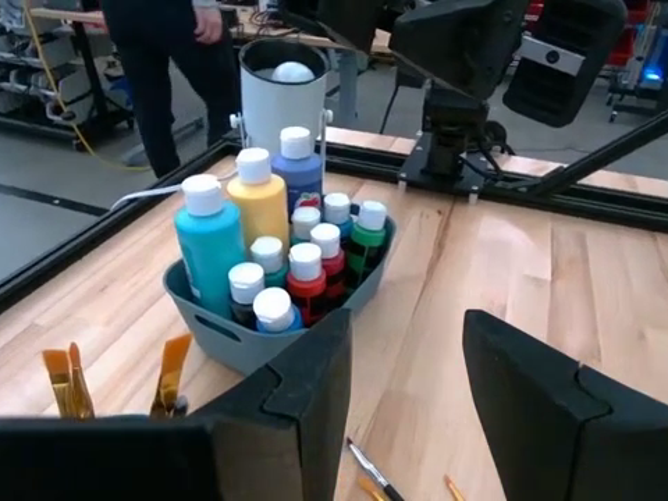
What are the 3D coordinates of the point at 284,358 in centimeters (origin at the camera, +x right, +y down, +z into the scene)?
(-0.8, 1.9, 7.9)

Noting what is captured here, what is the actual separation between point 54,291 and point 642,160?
3349 millimetres

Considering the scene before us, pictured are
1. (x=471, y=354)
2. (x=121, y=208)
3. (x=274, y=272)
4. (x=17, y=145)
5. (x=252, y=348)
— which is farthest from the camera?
(x=17, y=145)

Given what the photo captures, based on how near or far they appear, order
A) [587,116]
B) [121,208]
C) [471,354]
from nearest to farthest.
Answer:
[471,354], [121,208], [587,116]

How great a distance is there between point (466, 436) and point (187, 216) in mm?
277

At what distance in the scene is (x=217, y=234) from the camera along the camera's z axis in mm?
347

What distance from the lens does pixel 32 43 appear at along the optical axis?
252.9 centimetres

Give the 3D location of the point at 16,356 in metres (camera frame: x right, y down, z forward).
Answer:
(-0.285, 0.096, 0.424)

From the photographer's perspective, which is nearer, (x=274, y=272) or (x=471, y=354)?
(x=471, y=354)

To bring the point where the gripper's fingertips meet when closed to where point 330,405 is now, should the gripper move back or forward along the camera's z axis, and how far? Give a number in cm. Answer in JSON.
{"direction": "back", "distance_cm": 2.9}

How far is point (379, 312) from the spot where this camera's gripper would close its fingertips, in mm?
361

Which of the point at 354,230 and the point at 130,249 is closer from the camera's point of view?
the point at 354,230

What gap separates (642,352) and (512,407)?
436 mm

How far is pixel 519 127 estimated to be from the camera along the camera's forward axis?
327.4cm

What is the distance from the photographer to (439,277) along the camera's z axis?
509 millimetres

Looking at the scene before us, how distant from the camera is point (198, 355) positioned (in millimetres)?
423

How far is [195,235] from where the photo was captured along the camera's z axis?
0.345m

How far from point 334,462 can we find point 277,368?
25 mm

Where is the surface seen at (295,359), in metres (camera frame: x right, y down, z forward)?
(-0.006, 0.019, 0.078)

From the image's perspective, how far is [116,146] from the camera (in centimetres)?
286.2

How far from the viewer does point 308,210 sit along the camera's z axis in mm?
431

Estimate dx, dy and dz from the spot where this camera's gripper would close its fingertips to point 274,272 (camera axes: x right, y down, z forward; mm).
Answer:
(-69, -2, 282)

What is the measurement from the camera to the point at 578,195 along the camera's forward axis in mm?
634

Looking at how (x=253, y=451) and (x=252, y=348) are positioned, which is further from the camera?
(x=252, y=348)

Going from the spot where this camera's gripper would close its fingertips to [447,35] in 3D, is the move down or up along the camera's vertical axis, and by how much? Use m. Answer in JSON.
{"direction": "up", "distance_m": 0.117}

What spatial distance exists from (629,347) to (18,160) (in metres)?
3.126

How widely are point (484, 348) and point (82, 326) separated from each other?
462 mm
